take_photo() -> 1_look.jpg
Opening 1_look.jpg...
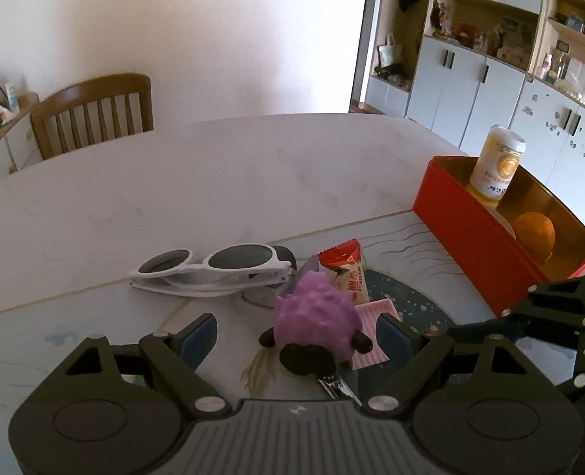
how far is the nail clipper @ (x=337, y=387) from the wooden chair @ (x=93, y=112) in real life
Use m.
1.086

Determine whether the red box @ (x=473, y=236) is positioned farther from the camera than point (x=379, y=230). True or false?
False

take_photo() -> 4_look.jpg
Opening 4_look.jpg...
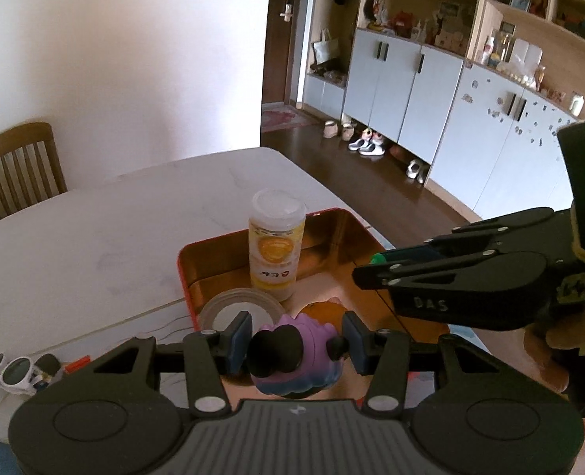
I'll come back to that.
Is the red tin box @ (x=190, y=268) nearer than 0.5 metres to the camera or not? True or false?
True

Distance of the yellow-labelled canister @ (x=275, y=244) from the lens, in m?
0.230

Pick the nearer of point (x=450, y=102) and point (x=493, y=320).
point (x=493, y=320)

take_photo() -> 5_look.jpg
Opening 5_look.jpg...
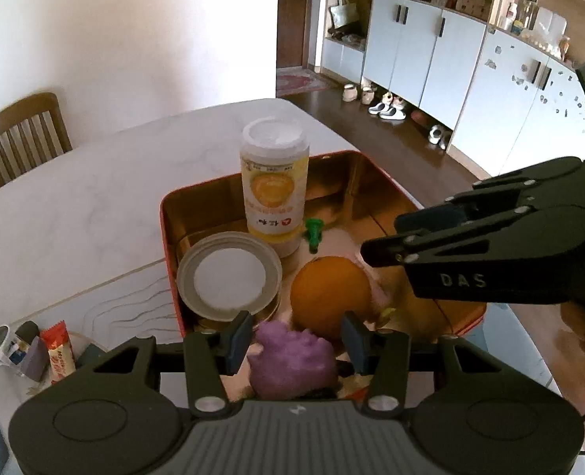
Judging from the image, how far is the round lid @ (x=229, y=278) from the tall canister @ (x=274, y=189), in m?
0.072

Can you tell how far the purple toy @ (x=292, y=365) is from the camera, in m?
0.143

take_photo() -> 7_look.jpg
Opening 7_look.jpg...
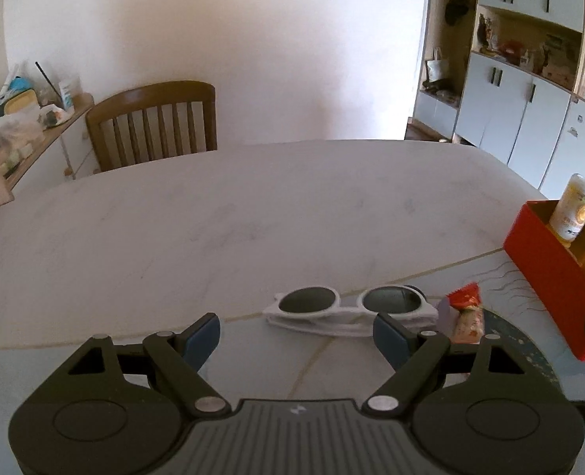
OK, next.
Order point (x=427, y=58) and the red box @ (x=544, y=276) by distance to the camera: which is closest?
red box @ (x=544, y=276)

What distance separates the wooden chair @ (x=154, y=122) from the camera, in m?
0.890

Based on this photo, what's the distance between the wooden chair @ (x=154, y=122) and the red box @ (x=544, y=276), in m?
1.089

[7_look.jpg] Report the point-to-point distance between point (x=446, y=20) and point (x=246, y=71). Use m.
2.610

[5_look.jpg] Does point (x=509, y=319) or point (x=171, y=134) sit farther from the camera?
point (x=171, y=134)

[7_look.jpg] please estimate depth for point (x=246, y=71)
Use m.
0.915

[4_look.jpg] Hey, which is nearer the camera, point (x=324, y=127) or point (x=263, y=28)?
point (x=263, y=28)

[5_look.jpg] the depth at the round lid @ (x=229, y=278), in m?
0.208

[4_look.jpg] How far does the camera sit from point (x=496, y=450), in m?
0.034

